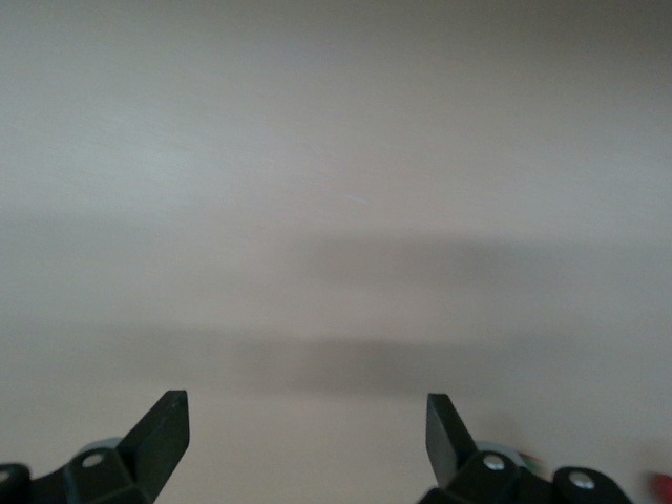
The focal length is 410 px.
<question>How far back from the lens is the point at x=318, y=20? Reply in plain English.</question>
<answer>Depth: 24.5 centimetres.</answer>
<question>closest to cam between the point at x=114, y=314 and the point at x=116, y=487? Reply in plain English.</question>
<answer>Going with the point at x=116, y=487.</answer>
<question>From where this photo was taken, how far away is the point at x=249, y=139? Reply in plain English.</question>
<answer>Depth: 25.2 centimetres.</answer>
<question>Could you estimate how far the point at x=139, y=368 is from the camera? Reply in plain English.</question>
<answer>Close to 27.1 centimetres.</answer>
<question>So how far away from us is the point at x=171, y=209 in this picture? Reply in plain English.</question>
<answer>The depth is 25.7 centimetres.</answer>
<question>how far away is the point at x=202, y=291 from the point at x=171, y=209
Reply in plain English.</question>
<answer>Estimated: 5.6 centimetres.</answer>
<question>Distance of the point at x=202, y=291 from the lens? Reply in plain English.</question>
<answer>Around 26.5 centimetres.</answer>
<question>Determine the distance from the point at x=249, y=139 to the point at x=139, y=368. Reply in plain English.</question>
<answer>Approximately 16.8 centimetres.</answer>
